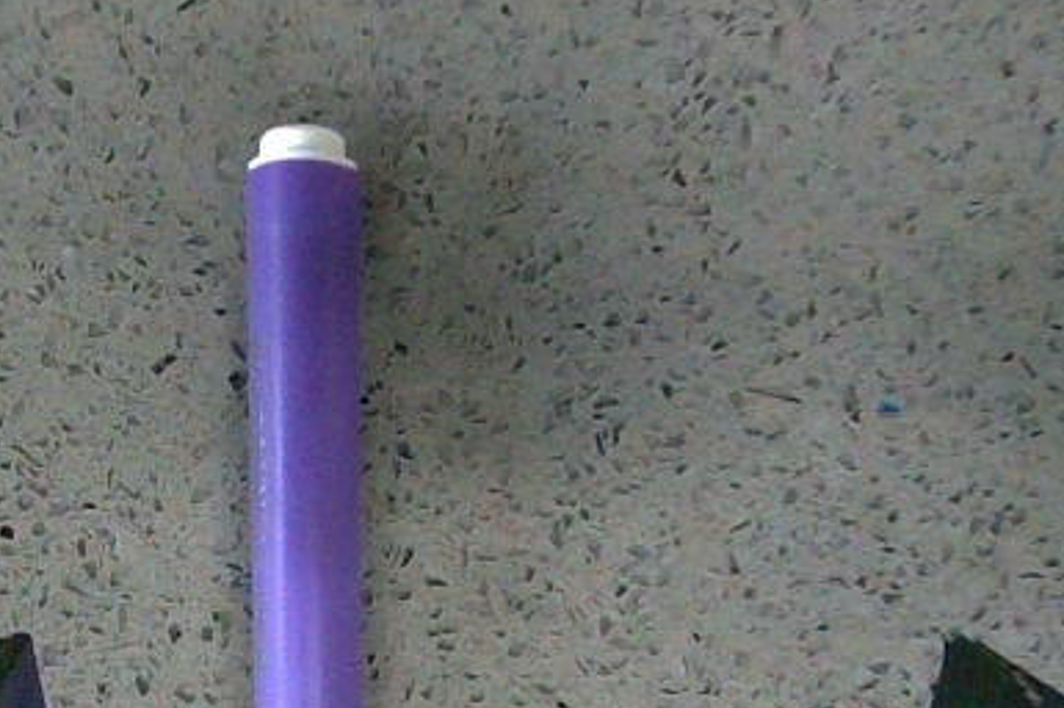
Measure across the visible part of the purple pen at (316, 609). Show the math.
Actual span: about 1.5 cm
Edges: (255, 610), (360, 609)
Apparent span = sqrt((360 - 255)^2 + (610 - 609)^2) = 105 px
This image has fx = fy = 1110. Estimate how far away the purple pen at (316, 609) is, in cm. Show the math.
Depth = focal length * actual span / apparent span = 1110 * 1.5 / 105 = 15.9 cm
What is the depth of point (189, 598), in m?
0.16
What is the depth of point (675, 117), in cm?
16.2
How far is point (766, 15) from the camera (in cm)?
16.2
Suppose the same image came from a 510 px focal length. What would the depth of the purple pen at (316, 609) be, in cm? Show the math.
Depth = focal length * actual span / apparent span = 510 * 1.5 / 105 = 7.3 cm
